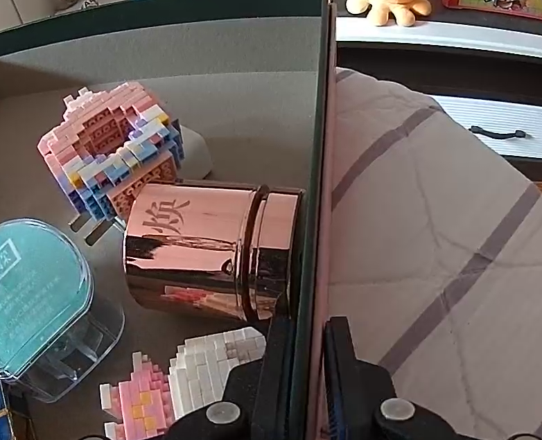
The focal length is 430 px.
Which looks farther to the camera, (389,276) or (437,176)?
(437,176)

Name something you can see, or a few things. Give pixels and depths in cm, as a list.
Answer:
- striped quilt (487, 276): 14.7 cm
- box (147, 41): 22.8 cm
- pink brick model (120, 152): 14.5 cm
- teal-lidded case (30, 297): 12.7 cm
- copper tin (210, 256): 12.2 cm

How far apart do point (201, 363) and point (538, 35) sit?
41.47 inches

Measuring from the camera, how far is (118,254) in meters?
0.169

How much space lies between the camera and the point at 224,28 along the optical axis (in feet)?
0.716

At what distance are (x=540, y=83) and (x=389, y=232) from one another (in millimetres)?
971

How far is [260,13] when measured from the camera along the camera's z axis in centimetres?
20.9

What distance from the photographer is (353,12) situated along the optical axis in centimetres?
87.3

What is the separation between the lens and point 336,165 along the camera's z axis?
0.188 metres

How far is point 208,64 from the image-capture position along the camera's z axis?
23.6 cm

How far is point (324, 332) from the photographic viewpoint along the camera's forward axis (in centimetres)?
10.6

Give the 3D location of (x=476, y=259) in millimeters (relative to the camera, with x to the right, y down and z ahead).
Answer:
(79, 15, 152)

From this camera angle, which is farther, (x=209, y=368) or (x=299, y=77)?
(x=299, y=77)

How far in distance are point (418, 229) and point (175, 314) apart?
10.0cm

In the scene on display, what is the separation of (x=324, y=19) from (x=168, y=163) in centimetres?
9.4

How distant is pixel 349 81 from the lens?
0.756 feet

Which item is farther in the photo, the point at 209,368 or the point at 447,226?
the point at 447,226

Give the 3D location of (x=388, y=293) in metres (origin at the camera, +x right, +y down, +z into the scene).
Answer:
(0.043, 0.027, 0.150)
